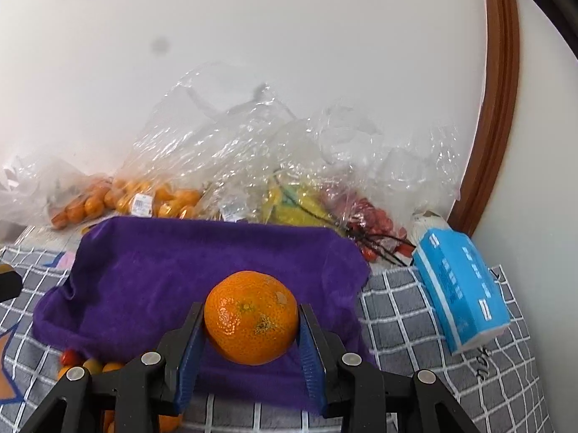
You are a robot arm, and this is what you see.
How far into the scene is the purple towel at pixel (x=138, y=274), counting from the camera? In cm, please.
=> 31.5
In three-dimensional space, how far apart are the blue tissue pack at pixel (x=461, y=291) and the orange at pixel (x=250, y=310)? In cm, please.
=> 25.8
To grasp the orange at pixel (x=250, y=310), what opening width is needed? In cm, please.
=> 3.9
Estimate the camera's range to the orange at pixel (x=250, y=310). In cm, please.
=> 9.9
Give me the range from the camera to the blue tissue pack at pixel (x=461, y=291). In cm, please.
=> 21.0
